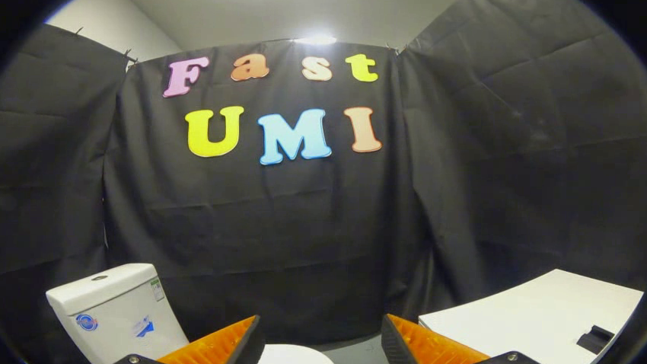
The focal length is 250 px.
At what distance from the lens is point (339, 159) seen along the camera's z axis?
1248 mm

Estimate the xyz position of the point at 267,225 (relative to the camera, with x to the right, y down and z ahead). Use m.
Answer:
(-0.258, 0.221, 1.107)

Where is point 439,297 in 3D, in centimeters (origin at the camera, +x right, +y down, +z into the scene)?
(52.4, 57.5, 91.5)

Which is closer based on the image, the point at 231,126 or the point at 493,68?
the point at 493,68

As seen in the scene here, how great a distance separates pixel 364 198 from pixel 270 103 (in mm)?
778

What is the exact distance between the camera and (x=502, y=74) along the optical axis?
2.406ft

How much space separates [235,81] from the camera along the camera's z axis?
135.1cm

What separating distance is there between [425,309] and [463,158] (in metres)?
0.799

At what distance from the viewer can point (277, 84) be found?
135.3cm

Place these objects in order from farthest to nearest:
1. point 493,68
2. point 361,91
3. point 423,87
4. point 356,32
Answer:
1. point 356,32
2. point 361,91
3. point 423,87
4. point 493,68

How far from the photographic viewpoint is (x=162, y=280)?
0.952 metres

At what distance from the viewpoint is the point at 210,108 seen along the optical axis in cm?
127.1

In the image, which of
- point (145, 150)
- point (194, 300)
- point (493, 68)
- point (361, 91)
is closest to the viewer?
point (493, 68)

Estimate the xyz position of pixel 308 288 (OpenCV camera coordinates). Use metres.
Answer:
(-0.072, 0.566, 1.059)

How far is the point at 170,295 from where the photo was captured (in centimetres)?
94.3

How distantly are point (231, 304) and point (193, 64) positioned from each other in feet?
5.551

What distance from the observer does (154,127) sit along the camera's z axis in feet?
3.806

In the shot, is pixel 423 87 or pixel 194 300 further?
pixel 423 87

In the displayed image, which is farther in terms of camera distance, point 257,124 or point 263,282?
point 257,124

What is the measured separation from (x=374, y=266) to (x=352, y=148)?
0.692m

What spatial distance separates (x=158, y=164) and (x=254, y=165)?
536mm

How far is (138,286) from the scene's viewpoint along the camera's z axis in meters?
0.421

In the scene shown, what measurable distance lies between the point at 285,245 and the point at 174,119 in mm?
1028
